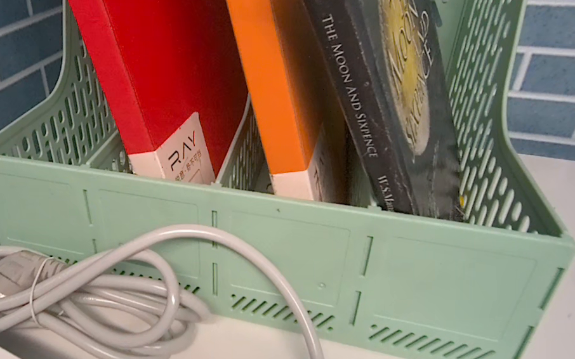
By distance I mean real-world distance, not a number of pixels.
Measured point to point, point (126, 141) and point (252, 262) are 9.5 cm apart.
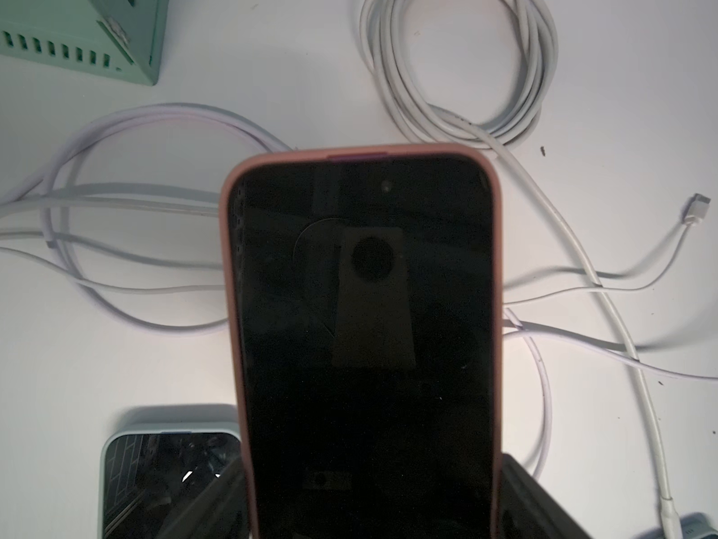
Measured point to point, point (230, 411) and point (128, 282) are 8.9 cm apart.
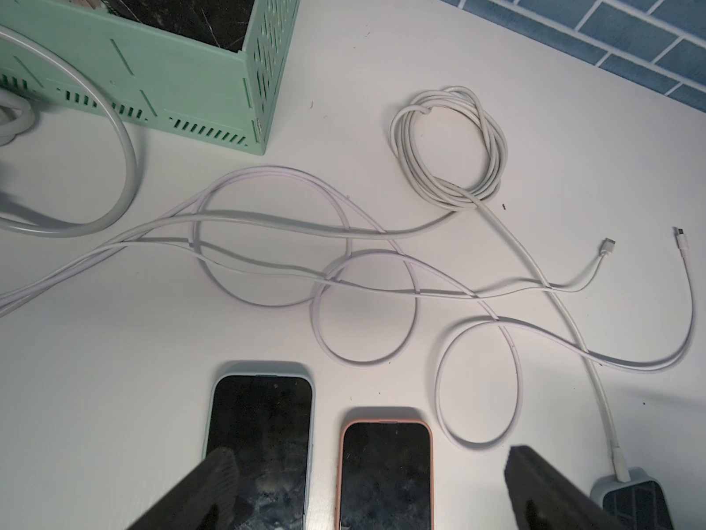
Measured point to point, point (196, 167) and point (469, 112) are 28.4 cm apart.
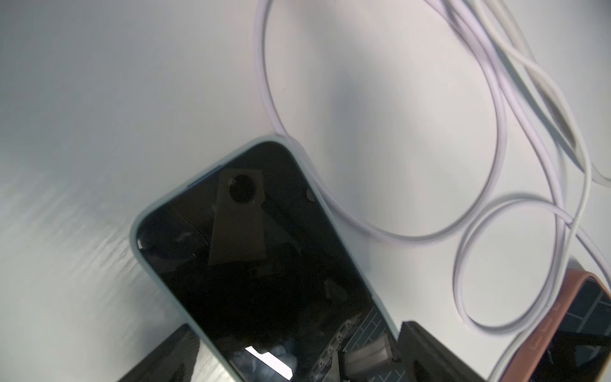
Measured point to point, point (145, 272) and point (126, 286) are 0.9 cm apart.
